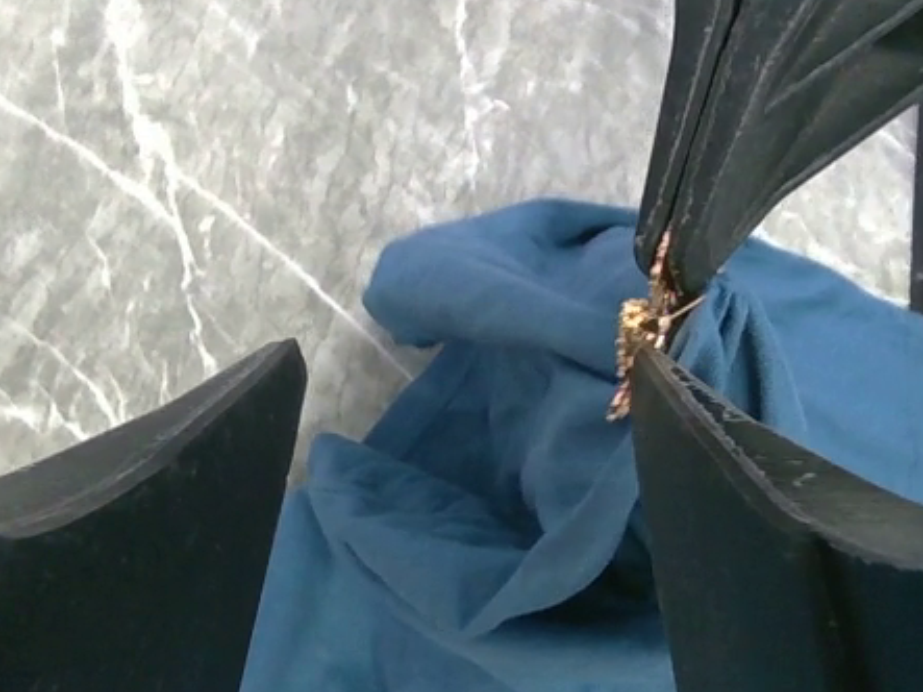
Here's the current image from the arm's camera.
Measured from the fingertips, the garment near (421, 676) is 7.9 inches away.
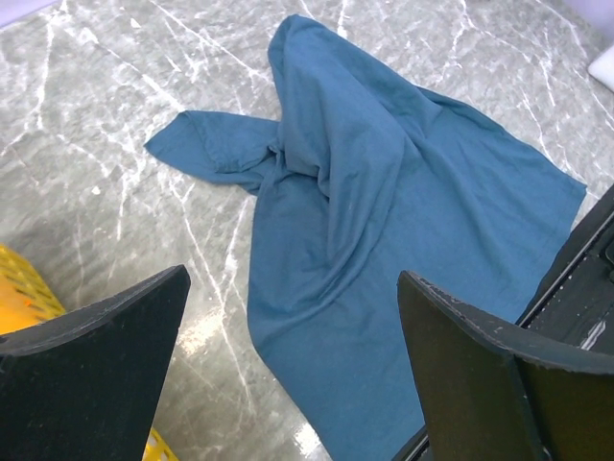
Measured from the fingertips, the garment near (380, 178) is 11.2 inches away.
